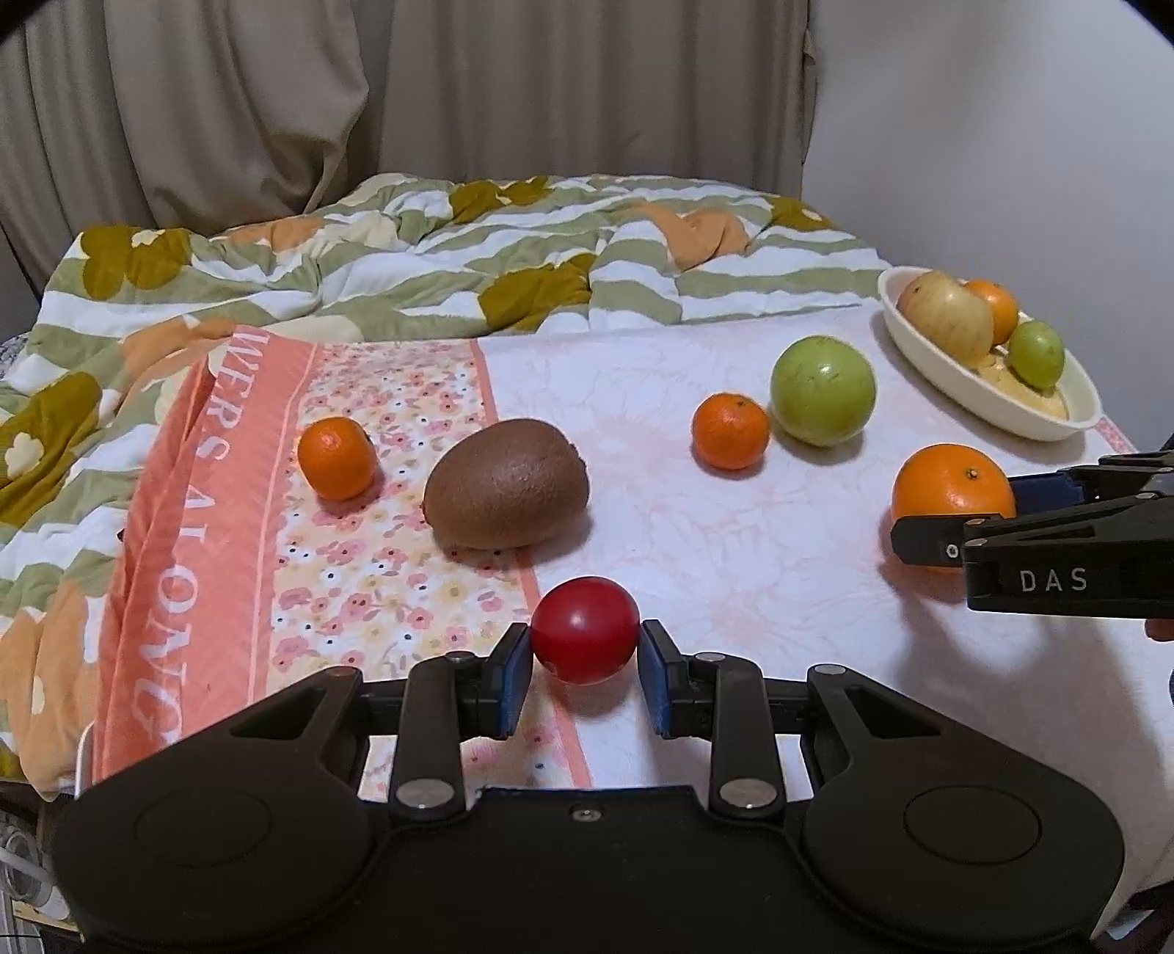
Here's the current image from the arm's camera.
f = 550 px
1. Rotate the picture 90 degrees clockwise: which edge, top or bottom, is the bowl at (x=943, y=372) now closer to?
Bottom
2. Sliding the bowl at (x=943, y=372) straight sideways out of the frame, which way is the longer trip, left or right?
Left
